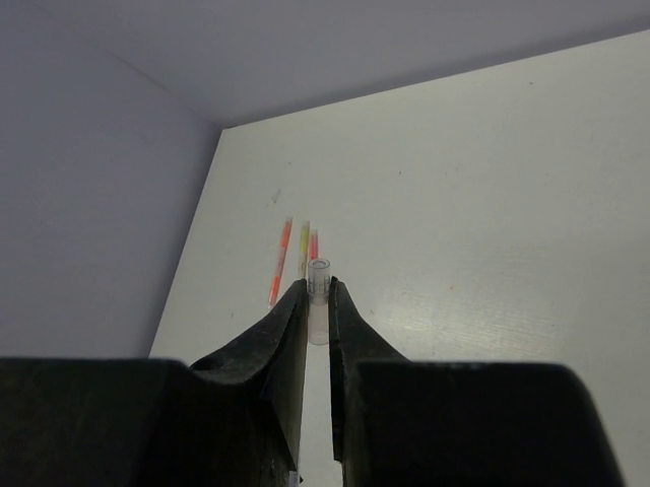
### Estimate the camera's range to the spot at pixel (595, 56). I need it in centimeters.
43.7 cm

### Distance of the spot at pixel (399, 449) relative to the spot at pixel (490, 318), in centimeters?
42.4 cm

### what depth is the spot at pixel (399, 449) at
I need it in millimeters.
30 mm

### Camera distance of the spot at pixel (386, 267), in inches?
20.3 in

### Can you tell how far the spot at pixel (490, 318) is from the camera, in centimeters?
41.7 cm

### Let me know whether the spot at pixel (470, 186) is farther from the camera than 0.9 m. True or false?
false

